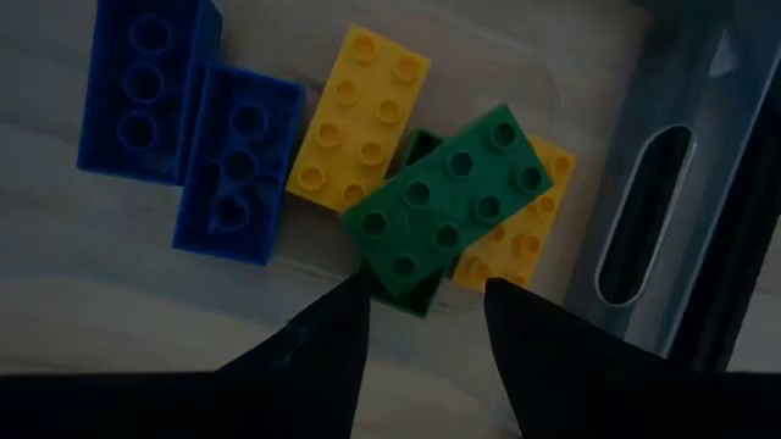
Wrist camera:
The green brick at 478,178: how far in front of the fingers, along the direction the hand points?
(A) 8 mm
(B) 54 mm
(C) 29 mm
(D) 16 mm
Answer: (C) 29 mm
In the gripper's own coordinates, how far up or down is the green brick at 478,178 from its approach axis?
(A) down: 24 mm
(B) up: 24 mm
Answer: (B) up: 24 mm
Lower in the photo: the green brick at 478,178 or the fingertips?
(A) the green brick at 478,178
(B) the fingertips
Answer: (B) the fingertips
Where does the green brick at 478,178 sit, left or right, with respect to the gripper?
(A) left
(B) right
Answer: (B) right
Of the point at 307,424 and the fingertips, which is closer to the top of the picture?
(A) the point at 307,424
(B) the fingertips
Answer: (B) the fingertips
